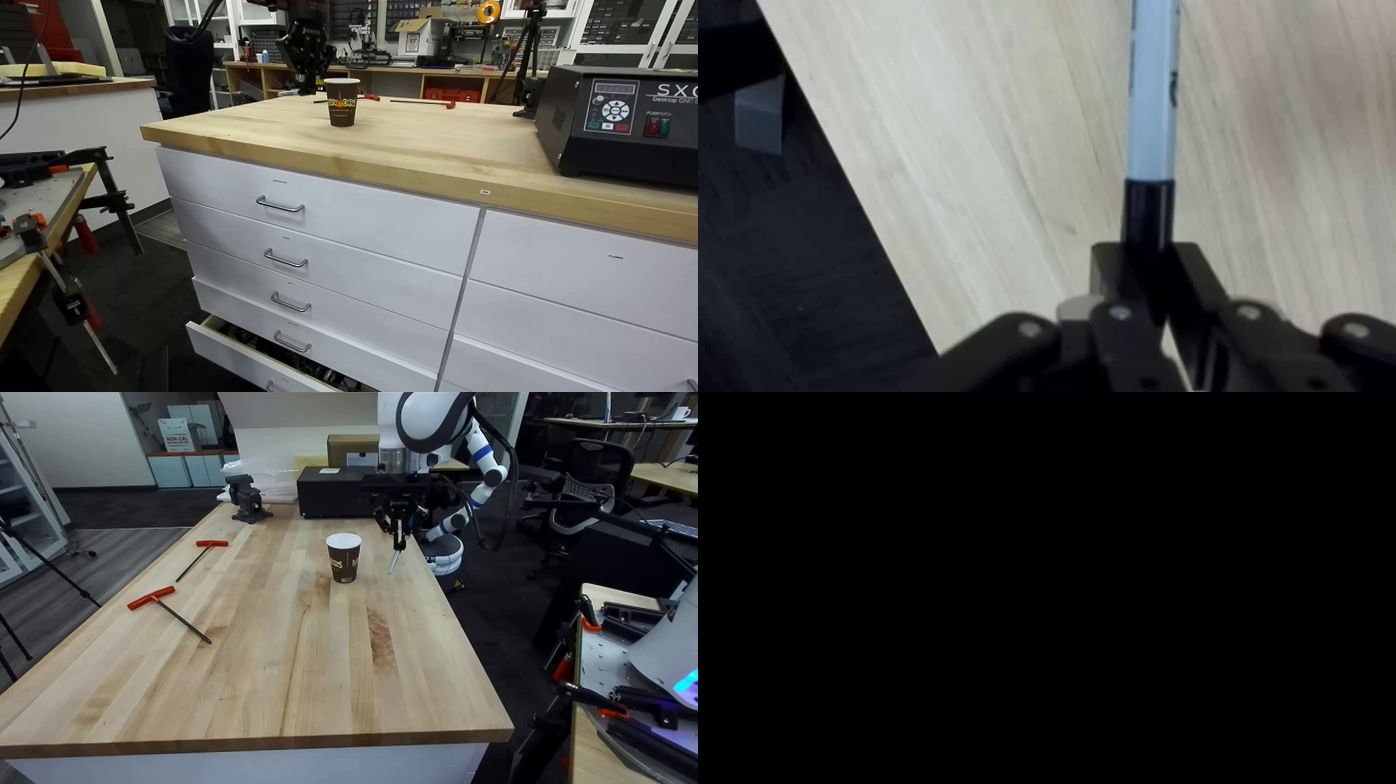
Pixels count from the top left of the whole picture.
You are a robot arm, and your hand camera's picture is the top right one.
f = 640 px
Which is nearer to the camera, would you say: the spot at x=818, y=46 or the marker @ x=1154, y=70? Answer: The marker @ x=1154, y=70.
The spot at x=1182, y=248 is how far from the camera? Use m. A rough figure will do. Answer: Roughly 0.16m.
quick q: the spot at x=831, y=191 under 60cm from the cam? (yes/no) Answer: No.
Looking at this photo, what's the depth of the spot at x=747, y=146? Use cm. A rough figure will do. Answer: Roughly 112cm.
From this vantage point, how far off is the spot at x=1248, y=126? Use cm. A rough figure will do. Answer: Roughly 25cm.
